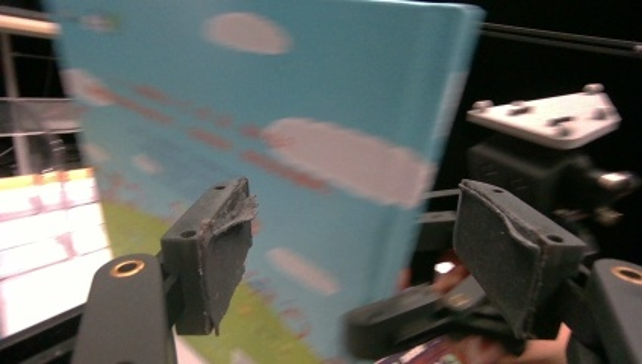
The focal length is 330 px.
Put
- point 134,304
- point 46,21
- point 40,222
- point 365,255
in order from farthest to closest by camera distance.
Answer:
point 46,21
point 40,222
point 365,255
point 134,304

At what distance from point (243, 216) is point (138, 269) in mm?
29

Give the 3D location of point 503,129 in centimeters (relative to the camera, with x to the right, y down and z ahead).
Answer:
(9.6, -2.8, 17.3)

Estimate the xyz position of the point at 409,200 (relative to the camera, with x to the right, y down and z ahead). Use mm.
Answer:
(31, 6, 116)

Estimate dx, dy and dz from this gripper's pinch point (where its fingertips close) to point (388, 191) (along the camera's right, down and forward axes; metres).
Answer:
(0.014, -0.004, 0.004)

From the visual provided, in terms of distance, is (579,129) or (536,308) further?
(579,129)

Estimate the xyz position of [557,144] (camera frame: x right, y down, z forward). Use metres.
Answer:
(0.109, -0.017, 0.151)

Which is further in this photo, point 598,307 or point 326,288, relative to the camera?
point 326,288

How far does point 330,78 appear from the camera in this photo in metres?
0.116

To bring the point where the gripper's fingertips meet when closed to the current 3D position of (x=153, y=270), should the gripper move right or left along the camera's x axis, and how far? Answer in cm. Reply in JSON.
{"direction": "left", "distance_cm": 4.3}

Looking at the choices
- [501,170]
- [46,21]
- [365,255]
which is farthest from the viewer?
[46,21]

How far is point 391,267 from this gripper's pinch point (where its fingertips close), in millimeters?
35

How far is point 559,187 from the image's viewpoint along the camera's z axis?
15.7cm

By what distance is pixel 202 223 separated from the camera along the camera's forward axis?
7.4 cm

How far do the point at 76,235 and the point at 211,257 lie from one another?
380 millimetres

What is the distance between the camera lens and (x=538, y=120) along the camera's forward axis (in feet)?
0.543

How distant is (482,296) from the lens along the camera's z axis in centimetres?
13.8

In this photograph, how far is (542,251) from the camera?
0.221ft

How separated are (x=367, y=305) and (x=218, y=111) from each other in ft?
0.350

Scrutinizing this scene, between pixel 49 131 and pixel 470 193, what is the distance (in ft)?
1.514

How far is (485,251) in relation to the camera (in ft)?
0.355

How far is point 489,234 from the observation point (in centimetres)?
8.6

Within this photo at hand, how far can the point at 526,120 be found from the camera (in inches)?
6.59

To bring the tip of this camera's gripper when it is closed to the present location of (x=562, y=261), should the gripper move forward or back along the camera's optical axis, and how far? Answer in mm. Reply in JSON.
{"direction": "back", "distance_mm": 46}

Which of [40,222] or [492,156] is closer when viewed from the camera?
[492,156]

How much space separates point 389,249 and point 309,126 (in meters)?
0.056
